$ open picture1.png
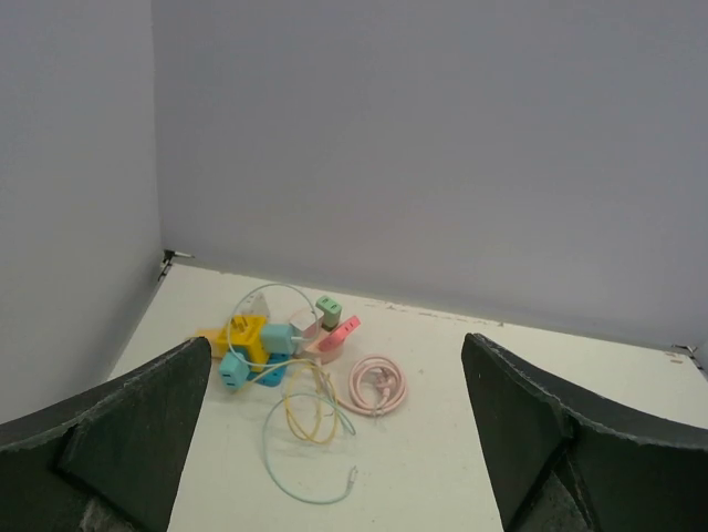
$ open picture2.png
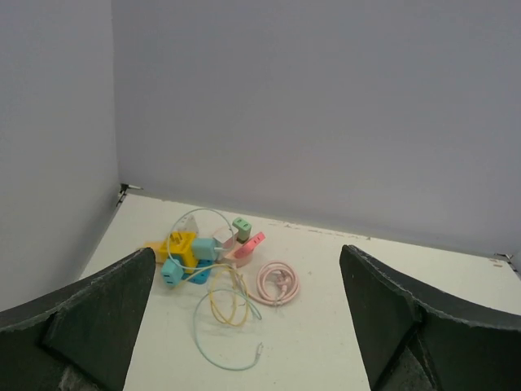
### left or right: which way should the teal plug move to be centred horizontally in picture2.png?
right

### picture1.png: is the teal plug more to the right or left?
left

